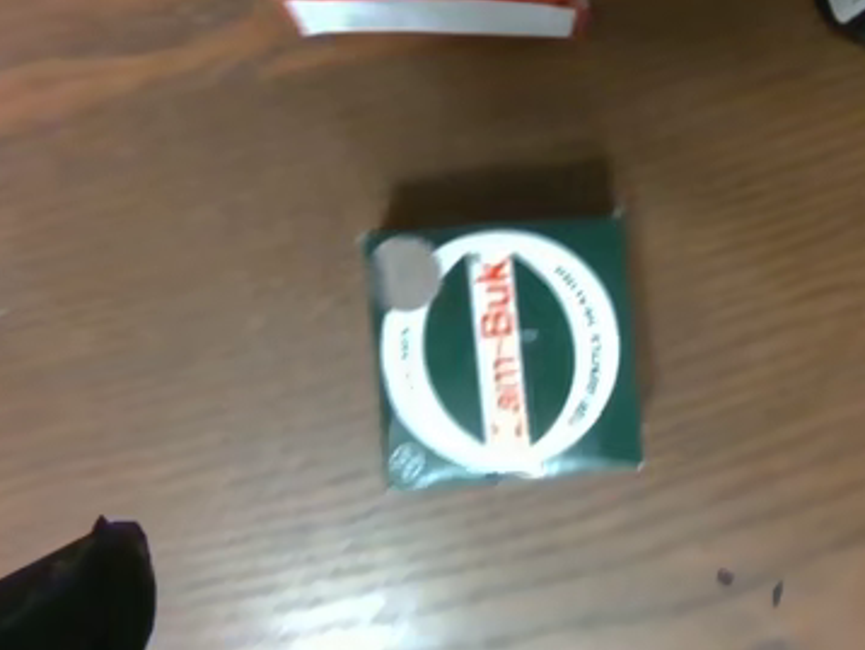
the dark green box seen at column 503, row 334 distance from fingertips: 0.09 meters
